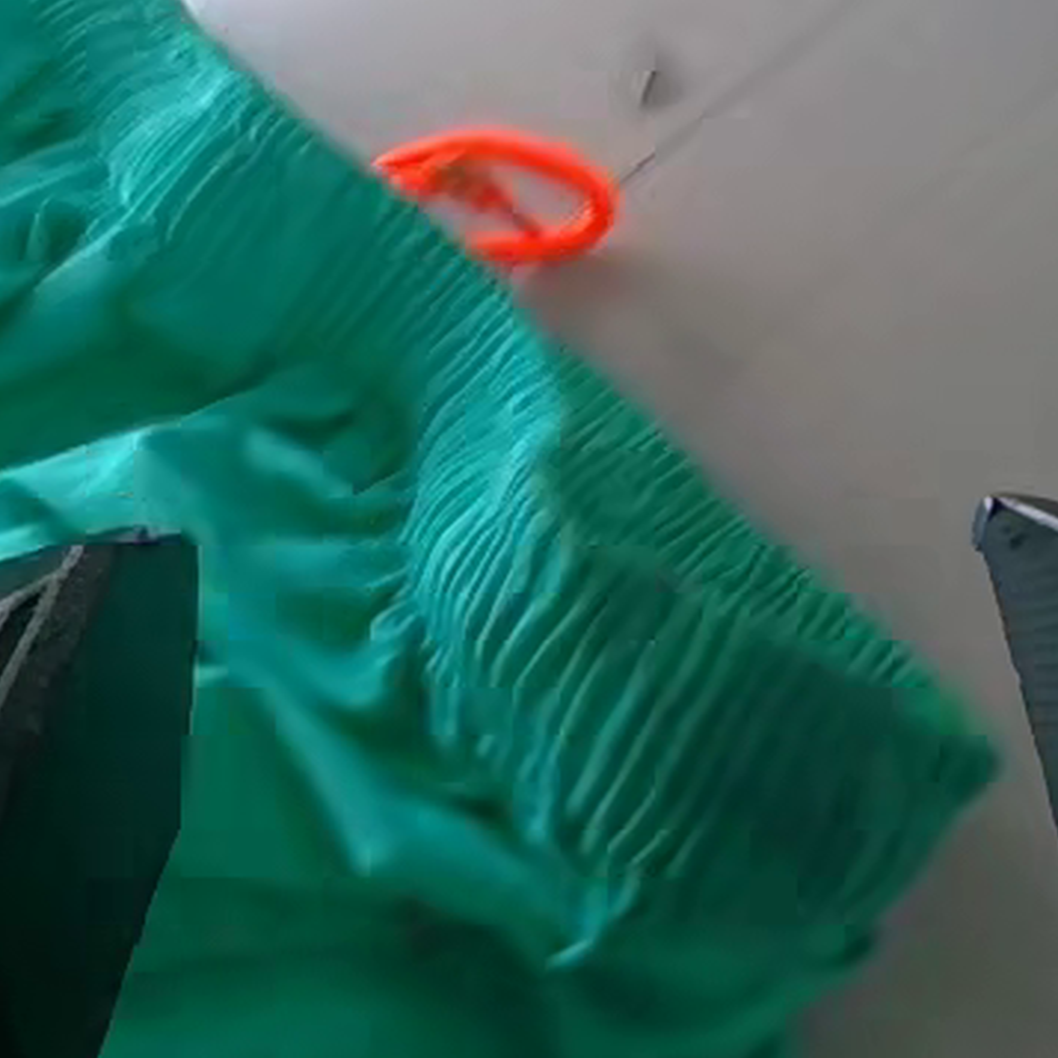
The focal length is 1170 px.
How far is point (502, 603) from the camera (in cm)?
10.7
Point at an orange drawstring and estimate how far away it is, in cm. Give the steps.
Position in the image: (502, 197)
Edge pixels: (445, 132), (588, 252)
Size in pixels = √((588 - 445)² + (252 - 132)²) = 187 px
Real size ≈ 3.0 cm
Distance = focal length × real size / size in pixels = 1170 × 3.0 / 187 = 18.8 cm
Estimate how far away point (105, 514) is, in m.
0.12
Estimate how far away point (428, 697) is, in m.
0.10
